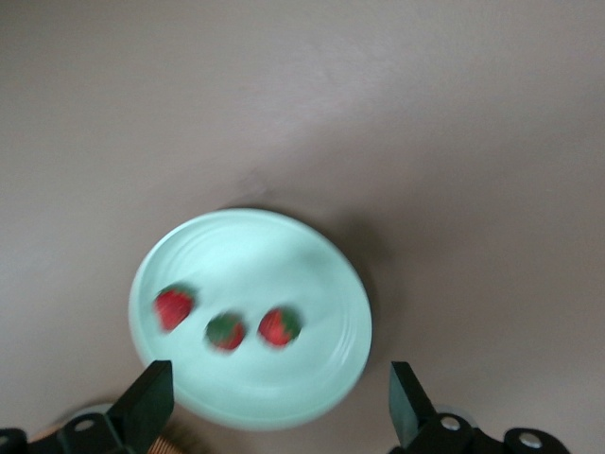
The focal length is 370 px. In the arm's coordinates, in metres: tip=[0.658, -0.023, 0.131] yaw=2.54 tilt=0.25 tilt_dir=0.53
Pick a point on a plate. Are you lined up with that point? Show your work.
Plate: at (322, 275)
Spot straight below the gripper: (310, 256)
Error right in the picture ~ 0.010 m
Error up in the picture ~ -0.016 m
Picture right, in the arm's axes = (cos(yaw), sin(yaw)) = (cos(2.54), sin(2.54)) = (-0.824, 0.566)
Picture up, in the arm's axes = (-sin(yaw), cos(yaw)) = (-0.566, -0.824)
Move = error right * picture right + error up * picture up = 0.010 * (-0.824, 0.566) + (-0.016) * (-0.566, -0.824) = (0.001, 0.019) m
Goal = tip + move = (0.658, -0.023) + (0.001, 0.019) = (0.659, -0.004) m
Length of the move = sqrt(0.001**2 + 0.019**2) = 0.019 m
Lined up (within 0.02 m)? 0.019 < 0.02, so yes
